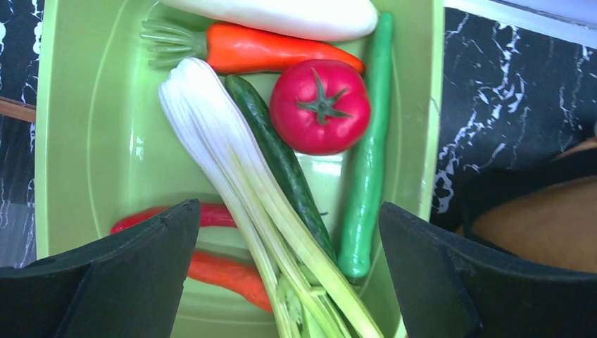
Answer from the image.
Query: Tap the red pepper @ [216, 217] on its left side, camera view. Does the red pepper @ [216, 217] end up farther or closer, relative to the tomato @ [319, 107]?
Result: closer
Query: After swapping the positions of the tomato @ [319, 107] and the red pepper @ [216, 217] in an editor, which side of the red pepper @ [216, 217] is the tomato @ [319, 107] on, left or right?
Result: left
